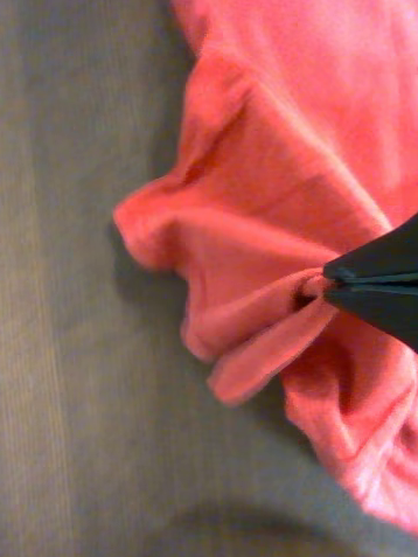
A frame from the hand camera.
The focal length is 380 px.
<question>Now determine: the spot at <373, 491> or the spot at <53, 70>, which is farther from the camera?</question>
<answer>The spot at <53, 70>.</answer>
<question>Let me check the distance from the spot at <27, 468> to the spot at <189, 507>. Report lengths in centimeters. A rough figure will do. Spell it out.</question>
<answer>Ten centimetres.</answer>
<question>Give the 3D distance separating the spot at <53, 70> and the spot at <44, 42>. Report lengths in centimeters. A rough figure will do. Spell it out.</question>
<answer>Two centimetres.</answer>
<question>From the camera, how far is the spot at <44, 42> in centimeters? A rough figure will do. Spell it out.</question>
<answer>Twenty-three centimetres.</answer>
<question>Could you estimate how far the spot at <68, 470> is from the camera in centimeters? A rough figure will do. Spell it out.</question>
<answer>Twenty-two centimetres.</answer>
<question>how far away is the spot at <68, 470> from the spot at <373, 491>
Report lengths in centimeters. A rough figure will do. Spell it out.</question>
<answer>Seventeen centimetres.</answer>
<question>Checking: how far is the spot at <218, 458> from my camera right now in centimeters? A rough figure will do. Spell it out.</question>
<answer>Twenty-one centimetres.</answer>
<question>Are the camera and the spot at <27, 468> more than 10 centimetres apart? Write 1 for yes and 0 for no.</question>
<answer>1</answer>
